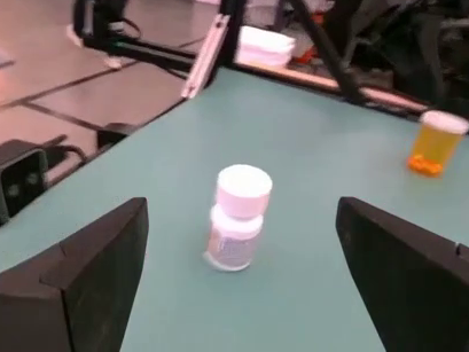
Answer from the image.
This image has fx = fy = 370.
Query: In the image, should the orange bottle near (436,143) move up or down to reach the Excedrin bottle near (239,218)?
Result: down
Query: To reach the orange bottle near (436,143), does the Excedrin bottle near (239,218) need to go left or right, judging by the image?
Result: right
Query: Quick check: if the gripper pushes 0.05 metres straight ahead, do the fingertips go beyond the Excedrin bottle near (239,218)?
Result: no
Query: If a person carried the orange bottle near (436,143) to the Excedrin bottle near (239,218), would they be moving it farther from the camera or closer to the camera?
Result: closer
